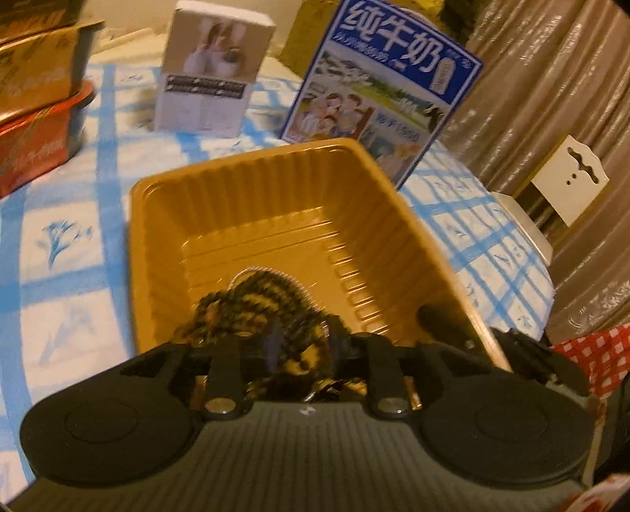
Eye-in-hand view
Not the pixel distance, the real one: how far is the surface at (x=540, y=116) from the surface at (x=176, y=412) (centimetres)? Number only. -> 186.3
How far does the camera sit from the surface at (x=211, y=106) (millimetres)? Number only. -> 357
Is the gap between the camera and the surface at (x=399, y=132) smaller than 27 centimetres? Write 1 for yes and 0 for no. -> 0
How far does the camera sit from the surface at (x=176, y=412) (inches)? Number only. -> 2.1
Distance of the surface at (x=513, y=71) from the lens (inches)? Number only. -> 45.1
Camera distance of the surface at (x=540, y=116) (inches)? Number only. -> 43.6
